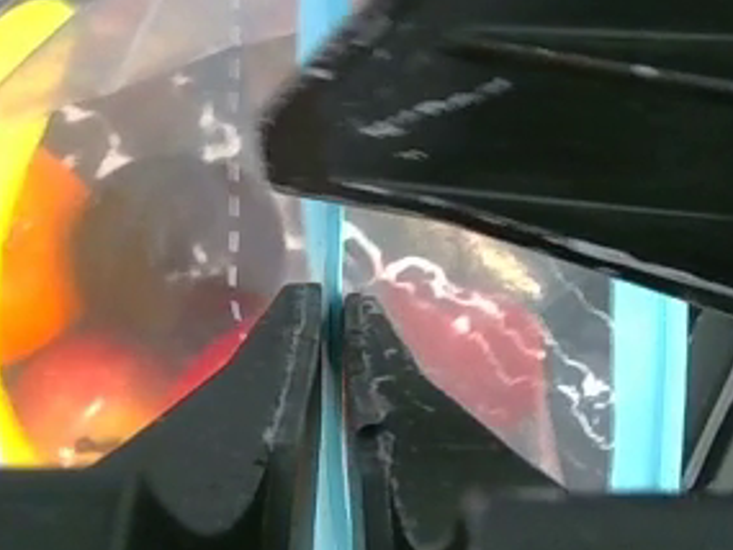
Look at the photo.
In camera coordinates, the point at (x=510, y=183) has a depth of 0.123 m.
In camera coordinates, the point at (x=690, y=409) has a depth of 0.484 m.
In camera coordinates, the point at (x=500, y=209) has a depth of 0.126 m.
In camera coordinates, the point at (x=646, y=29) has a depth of 0.106 m.
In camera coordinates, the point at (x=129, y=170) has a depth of 0.315 m.
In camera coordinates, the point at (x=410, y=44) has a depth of 0.119 m.
